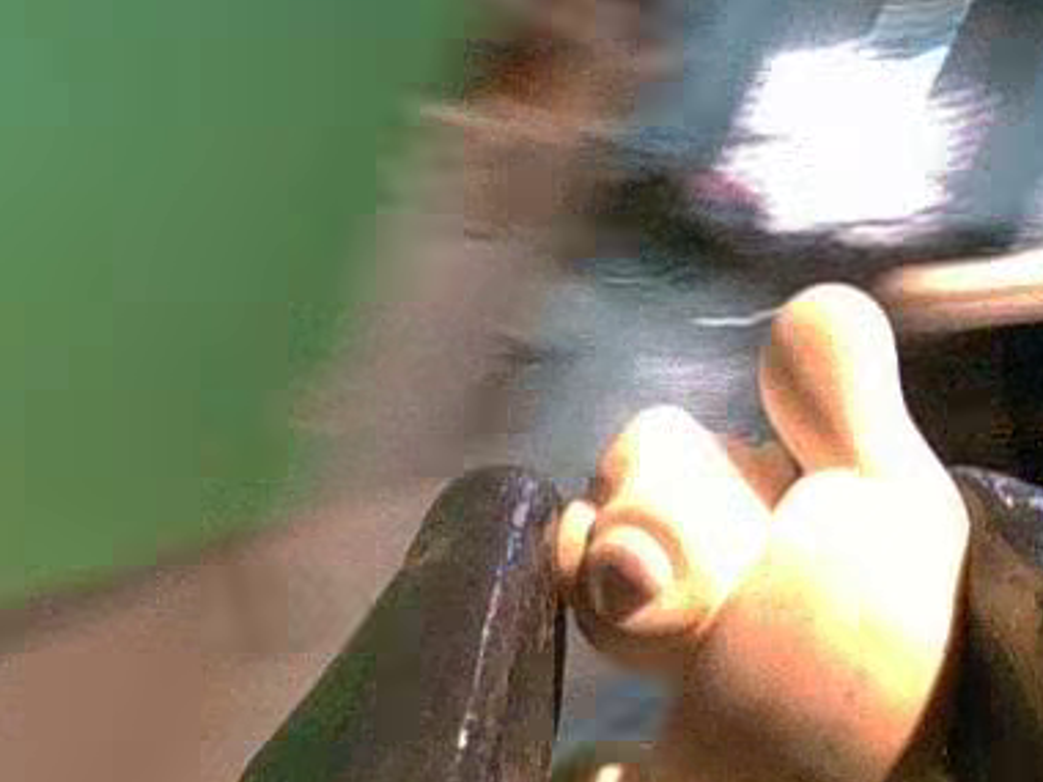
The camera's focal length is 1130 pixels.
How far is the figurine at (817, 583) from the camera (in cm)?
8.9
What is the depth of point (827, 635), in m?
0.08
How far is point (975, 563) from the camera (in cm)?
8.6
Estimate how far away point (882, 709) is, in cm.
8.2
